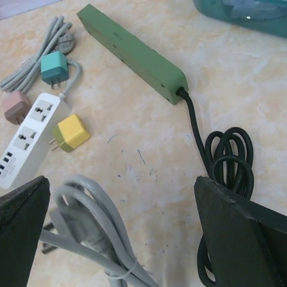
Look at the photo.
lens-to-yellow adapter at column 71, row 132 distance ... 36cm.
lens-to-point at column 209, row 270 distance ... 26cm.
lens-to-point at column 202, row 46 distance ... 38cm.
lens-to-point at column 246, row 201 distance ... 11cm.
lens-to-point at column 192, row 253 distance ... 28cm.
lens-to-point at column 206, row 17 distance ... 40cm.
